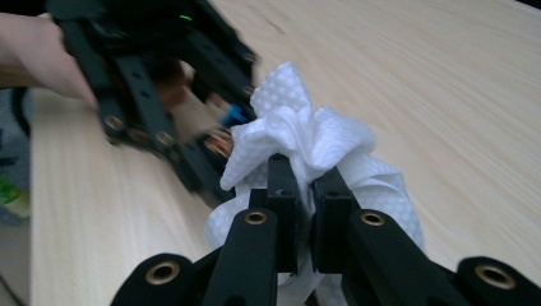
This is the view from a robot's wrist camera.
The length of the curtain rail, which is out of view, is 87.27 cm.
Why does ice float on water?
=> Ice floats because it is less dense than liquid water.
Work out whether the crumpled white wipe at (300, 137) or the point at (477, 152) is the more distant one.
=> The point at (477, 152)
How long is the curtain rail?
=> 87.27 cm
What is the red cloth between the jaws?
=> The cloth between the jaws is white, not red, and looks like a textured wipe or tissue.
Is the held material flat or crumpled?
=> It is crumpled and bunched up.
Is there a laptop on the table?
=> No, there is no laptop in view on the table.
